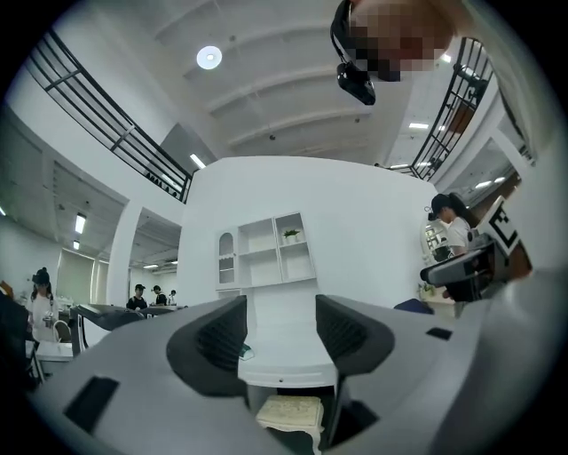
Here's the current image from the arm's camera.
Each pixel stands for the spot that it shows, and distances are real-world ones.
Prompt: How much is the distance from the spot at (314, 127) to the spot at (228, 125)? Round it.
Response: About 10 ft

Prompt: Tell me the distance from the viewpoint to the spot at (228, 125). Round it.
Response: About 12 ft

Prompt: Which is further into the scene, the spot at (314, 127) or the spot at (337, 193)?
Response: The spot at (314, 127)

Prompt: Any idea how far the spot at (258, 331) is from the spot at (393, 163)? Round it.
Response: About 23 ft

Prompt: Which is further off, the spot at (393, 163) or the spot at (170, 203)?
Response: The spot at (393, 163)

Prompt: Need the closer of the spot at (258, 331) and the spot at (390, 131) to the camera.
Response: The spot at (258, 331)

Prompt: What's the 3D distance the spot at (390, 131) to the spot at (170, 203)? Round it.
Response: About 21 ft

